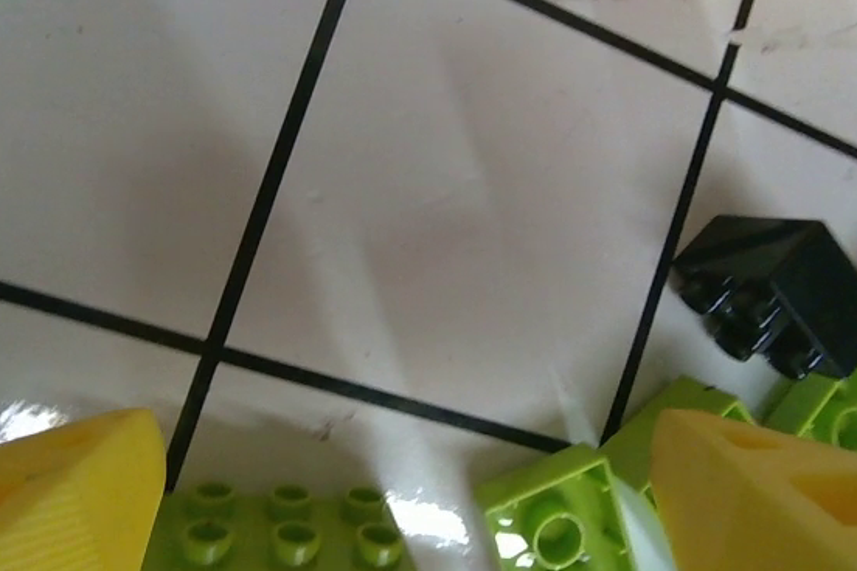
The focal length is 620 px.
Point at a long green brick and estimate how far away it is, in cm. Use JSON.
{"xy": [283, 532], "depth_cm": 11.7}
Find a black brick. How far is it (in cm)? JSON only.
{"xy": [780, 297], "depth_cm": 12.9}
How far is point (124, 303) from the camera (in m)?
0.13
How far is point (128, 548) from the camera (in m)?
0.08
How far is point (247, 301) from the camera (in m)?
0.13
